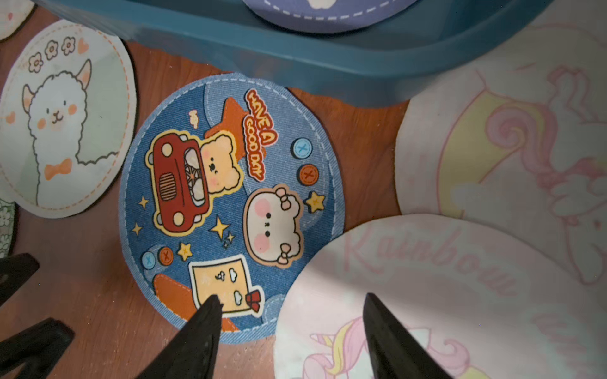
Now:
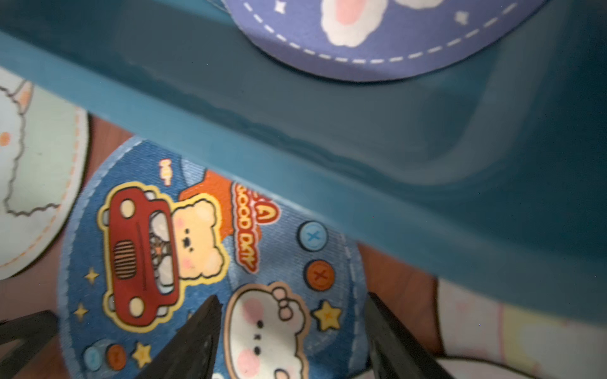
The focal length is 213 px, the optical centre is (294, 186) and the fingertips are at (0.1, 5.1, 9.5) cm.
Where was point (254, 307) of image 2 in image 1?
[263, 204]
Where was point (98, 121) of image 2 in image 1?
[142, 88]
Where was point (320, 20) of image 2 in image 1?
out of view
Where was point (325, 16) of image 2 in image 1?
out of view
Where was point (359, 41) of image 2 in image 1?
[331, 4]
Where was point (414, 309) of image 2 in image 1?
[380, 188]
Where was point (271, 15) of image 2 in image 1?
out of view
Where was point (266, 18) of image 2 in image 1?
out of view
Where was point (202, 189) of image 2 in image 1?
[221, 127]
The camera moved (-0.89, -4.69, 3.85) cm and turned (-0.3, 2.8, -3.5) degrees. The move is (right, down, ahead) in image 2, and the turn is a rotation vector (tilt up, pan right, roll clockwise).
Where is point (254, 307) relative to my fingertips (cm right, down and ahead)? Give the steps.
In image 1: (263, 204)
Lens distortion: small
With the camera's turn undone = (263, 204) rotated by (0.3, -2.8, 3.5) degrees = (251, 201)
Shift in y = 201 − 307 = -106 px
Pixels from centre = 201 − 186 = 15 px
Depth = (focal length × move down − pixels from centre × move ahead) / shift = (213 × (-4.69) − 15 × 3.85) / (-106) = (-998.97 − 57.75) / (-106) = -1056.72 / (-106) = 10.0 cm
Right of the camera ≈ -1.9 cm
Down from the camera ≈ 5.3 cm
From the fingertips = (right, down, depth) − fingertips = (-1.9, 5.3, 10.0) − (0.1, 5.1, 9.5) = (-2.0, 0.2, 0.5) cm
Is that point where the fingertips would close? yes
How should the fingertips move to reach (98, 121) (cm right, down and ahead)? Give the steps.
In image 1: (142, 88)
Lens distortion: small, but non-square pixels can throw off triangulation
Estimated depth ≈ 13.2 cm
Right of the camera ≈ -12.1 cm
Down from the camera ≈ -3.8 cm
From the fingertips = (right, down, depth) − fingertips = (-12.1, -3.8, 13.2) − (0.1, 5.1, 9.5) = (-12.2, -8.9, 3.7) cm
Is that point where the fingertips would close? no
